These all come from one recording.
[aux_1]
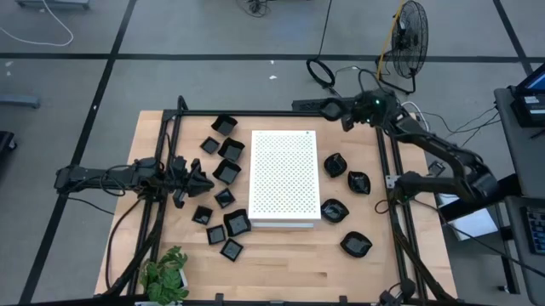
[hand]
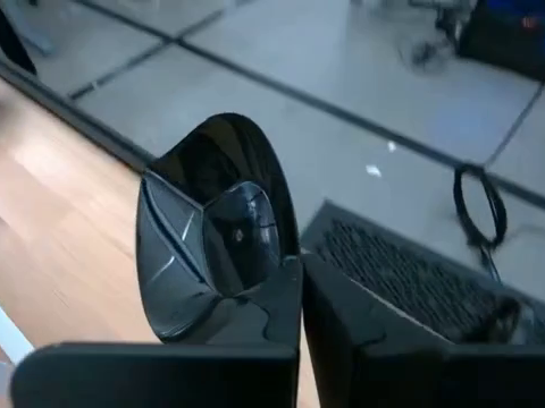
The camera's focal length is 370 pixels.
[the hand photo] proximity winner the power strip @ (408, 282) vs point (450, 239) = power strip @ (408, 282)
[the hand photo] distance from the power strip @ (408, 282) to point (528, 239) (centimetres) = 99
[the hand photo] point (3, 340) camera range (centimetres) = 27
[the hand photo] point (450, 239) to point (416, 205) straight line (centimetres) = 17
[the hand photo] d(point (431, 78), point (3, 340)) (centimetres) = 204
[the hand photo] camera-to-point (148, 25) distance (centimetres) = 234
